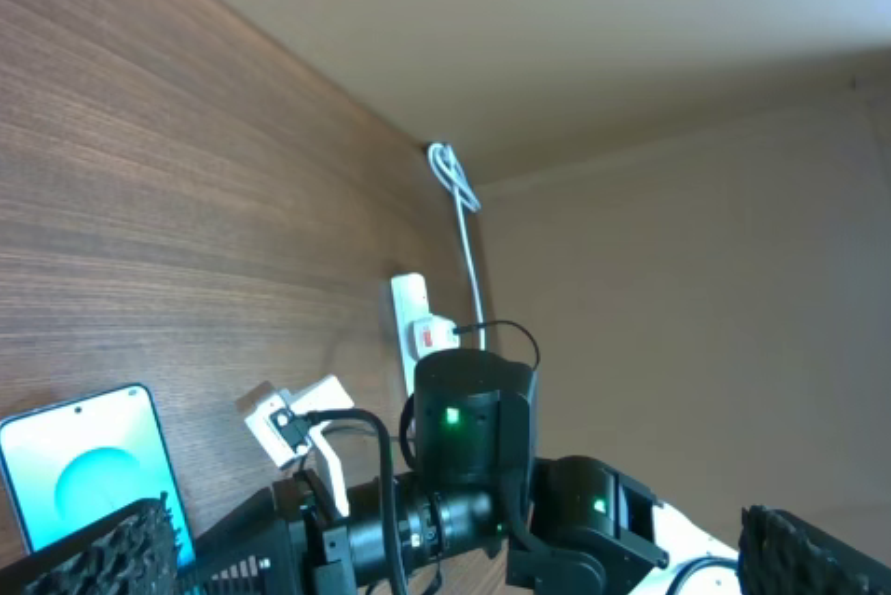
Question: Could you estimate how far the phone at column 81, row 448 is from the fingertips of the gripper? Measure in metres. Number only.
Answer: 0.286

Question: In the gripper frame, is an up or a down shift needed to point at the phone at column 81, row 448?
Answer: down

